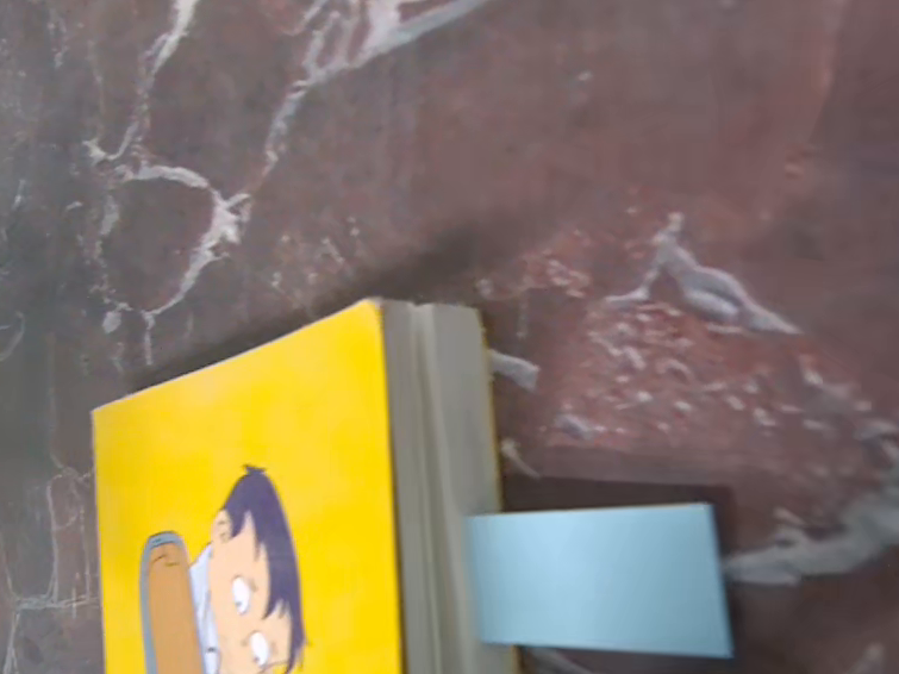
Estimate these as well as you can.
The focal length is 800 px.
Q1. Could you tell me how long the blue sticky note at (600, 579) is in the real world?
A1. 0.040 meters

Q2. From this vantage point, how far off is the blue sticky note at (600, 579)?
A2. 0.119 meters

